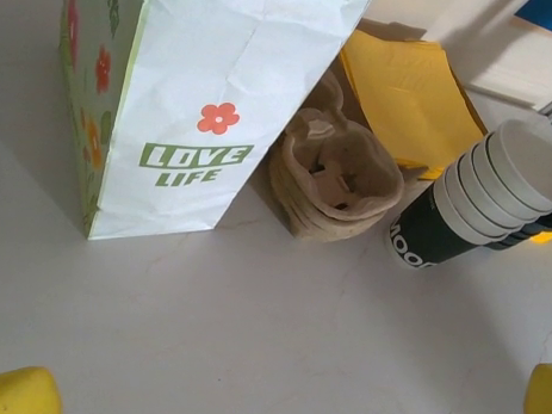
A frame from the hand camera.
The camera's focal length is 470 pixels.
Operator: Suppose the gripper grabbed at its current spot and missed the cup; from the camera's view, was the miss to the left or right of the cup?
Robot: Left.
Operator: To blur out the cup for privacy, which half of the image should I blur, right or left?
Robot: Right.
